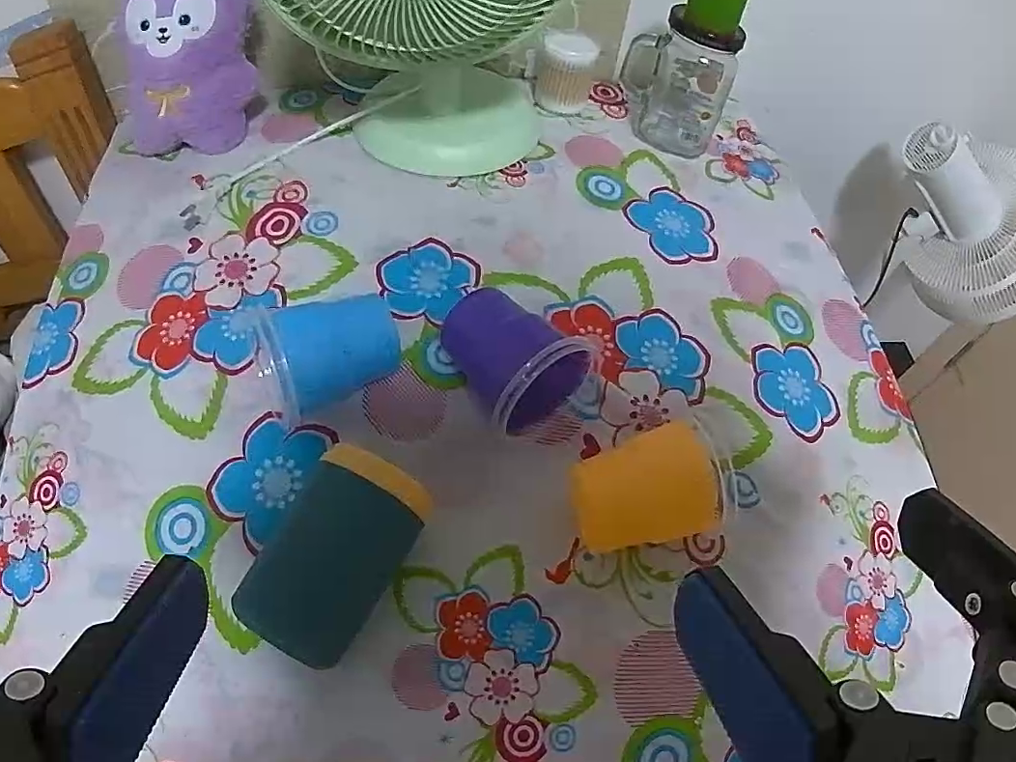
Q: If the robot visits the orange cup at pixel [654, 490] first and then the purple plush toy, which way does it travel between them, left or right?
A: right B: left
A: B
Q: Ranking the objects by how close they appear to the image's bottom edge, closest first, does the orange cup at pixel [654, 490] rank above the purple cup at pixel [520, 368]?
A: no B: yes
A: B
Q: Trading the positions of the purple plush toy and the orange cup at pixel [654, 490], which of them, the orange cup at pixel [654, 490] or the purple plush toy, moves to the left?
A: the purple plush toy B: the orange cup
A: B
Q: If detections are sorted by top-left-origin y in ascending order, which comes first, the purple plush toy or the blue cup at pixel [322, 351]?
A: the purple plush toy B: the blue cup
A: A
